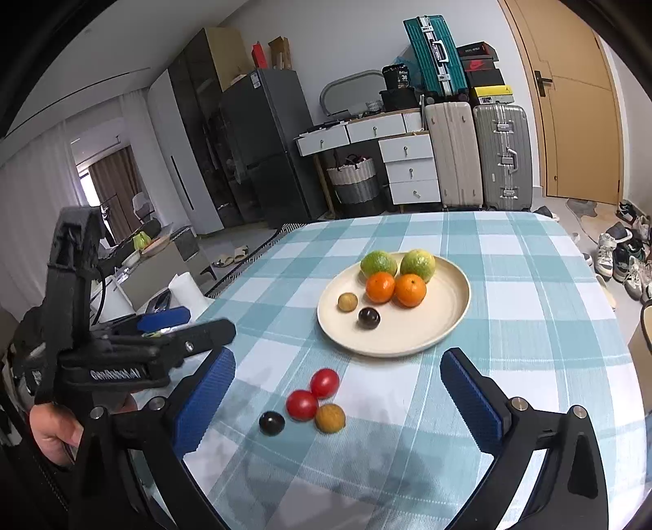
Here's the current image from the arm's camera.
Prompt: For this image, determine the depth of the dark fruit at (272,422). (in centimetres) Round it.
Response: 20

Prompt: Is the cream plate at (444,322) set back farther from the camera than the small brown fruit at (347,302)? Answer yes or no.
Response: no

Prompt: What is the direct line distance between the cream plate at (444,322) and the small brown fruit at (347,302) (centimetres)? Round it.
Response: 13

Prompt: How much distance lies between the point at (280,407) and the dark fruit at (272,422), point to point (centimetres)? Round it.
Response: 4

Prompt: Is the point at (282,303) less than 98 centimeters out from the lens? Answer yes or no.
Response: yes

